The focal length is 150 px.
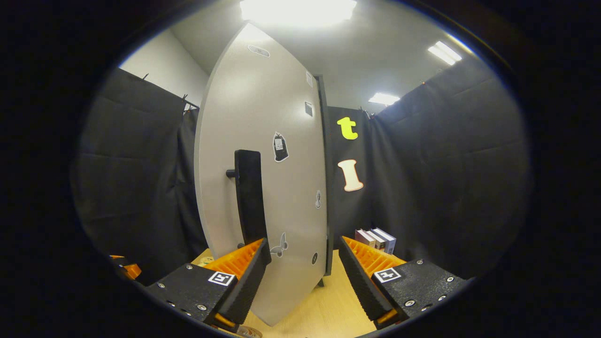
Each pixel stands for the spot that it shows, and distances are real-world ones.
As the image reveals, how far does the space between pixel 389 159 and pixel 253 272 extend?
125.5 cm

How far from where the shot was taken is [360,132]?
4.176 feet

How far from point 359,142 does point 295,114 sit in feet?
3.663

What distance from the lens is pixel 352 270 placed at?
9.4cm

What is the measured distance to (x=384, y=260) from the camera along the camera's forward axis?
85 millimetres

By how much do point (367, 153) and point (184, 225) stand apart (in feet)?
5.106

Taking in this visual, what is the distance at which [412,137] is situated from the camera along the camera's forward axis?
801mm

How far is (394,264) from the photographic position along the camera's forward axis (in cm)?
7.6

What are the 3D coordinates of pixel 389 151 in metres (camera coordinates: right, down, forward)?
(0.724, -0.196, 1.069)

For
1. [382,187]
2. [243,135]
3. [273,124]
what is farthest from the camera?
[382,187]

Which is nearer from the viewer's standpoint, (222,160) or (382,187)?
(222,160)

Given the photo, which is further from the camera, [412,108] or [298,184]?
[412,108]

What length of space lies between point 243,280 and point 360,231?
0.660 m

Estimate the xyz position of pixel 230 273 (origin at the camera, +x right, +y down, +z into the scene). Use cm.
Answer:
(-5.3, 8.6, 7.8)

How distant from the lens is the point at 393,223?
0.897 metres

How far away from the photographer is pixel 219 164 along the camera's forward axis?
13.3cm

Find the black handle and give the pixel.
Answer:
(249, 197)

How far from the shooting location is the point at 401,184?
0.916 m
